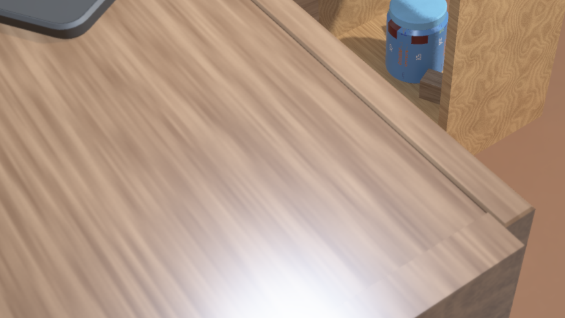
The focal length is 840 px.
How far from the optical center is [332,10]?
48.53 inches

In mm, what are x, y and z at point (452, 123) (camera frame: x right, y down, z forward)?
(208, -44, 1035)

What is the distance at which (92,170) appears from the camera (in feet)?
1.01

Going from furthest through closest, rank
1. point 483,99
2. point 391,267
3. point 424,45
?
point 424,45 > point 483,99 > point 391,267

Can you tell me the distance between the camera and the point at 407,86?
46.89 inches

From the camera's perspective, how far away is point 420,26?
3.657ft

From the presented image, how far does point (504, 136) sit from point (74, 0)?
0.86m

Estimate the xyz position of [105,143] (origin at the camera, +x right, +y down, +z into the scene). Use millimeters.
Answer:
(-66, -6, 316)

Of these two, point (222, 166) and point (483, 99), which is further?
point (483, 99)

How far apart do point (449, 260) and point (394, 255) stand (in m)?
0.02

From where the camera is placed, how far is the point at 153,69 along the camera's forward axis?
34.2 cm

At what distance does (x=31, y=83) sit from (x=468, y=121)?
0.79m

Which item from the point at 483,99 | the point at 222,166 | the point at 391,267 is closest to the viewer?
the point at 391,267

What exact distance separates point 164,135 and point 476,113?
79.2 centimetres

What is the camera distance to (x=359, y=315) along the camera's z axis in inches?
10.16

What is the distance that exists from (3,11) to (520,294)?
2.480ft

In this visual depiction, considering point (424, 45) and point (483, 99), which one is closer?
point (483, 99)

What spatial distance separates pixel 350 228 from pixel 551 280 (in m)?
0.77

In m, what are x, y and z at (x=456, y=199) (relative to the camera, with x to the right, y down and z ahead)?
(0.059, 0.014, 0.286)

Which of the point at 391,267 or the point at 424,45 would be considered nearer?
the point at 391,267

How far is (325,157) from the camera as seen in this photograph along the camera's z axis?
0.995ft

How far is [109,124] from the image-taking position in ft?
1.06

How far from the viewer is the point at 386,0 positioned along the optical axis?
1.29 metres
